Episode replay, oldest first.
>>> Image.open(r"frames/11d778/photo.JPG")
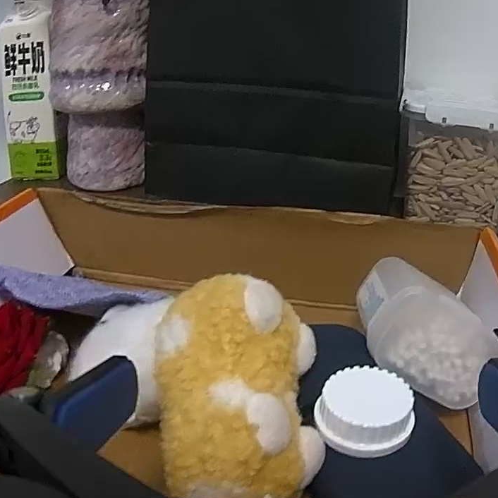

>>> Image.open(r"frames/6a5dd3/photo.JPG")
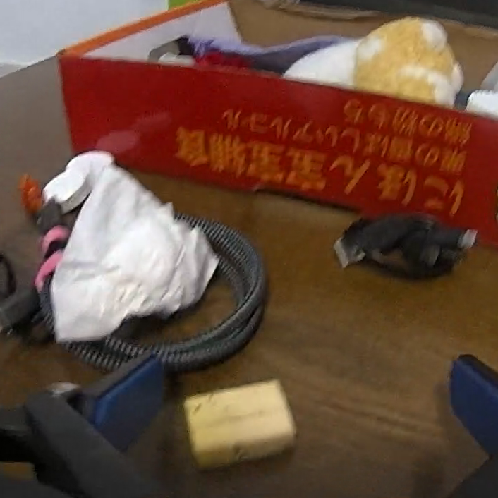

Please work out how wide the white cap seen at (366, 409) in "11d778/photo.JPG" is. about 40 millimetres
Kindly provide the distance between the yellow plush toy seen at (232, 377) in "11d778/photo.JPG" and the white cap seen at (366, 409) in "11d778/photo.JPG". about 54 millimetres
